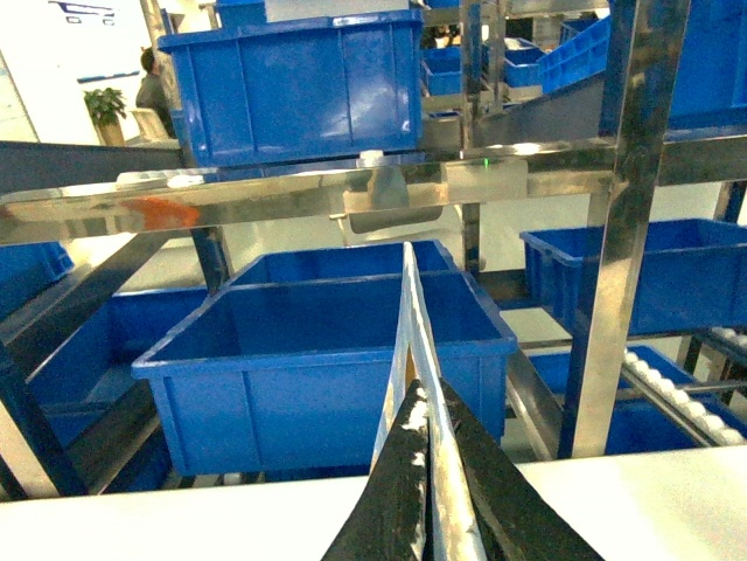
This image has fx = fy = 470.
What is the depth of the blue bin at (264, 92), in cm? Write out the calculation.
Actual size ≈ 31.8 cm
Edge pixels: (182, 101), (416, 78)
Size in the image = √((416 − 182)² + (101 − 78)²) = 235 px
Distance from the camera = focal length × actual size / size in the image = 470 × 31.8 / 235 = 63.6 cm
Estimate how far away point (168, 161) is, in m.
1.00
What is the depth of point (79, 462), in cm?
64.2
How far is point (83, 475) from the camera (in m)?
0.64
